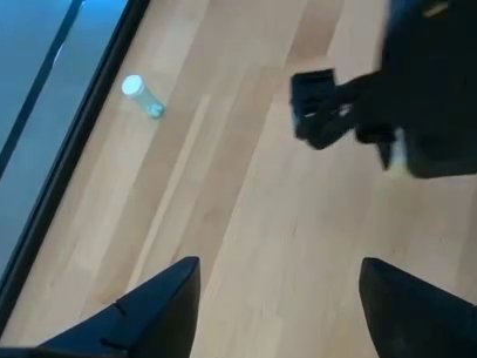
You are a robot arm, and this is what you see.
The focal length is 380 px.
How far away from the viewer does the small bottle at pixel <136, 89> sit in m?
About 0.445 m
Is the small bottle at pixel <136, 89> positioned to the left or right of the gripper in this frame?
Left
What is the up/down distance the TCP must travel in the tool frame to align with the small bottle at pixel <136, 89> in m?
Up: 0.042 m
